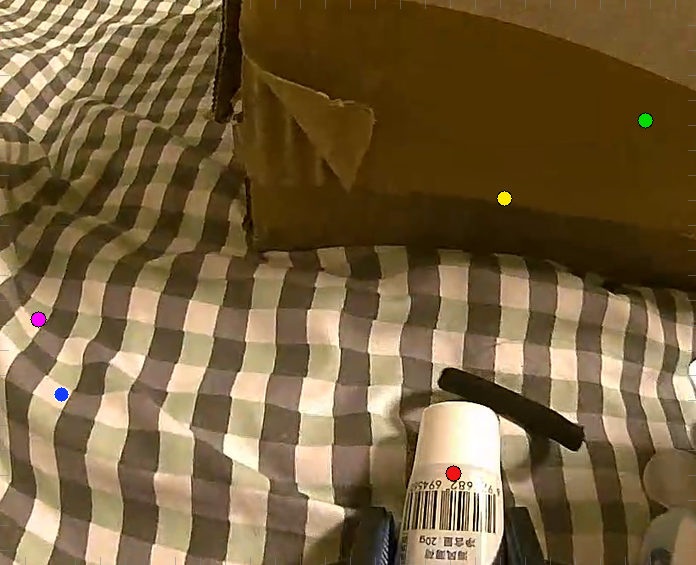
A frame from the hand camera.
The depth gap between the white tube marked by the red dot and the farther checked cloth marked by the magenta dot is 3.8 centimetres.
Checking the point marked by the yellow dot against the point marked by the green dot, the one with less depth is the point marked by the green dot.
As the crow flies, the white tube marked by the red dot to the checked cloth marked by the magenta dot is 12.7 centimetres.
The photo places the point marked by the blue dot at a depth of 12.1 centimetres.
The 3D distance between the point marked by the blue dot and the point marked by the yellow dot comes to 12.9 centimetres.
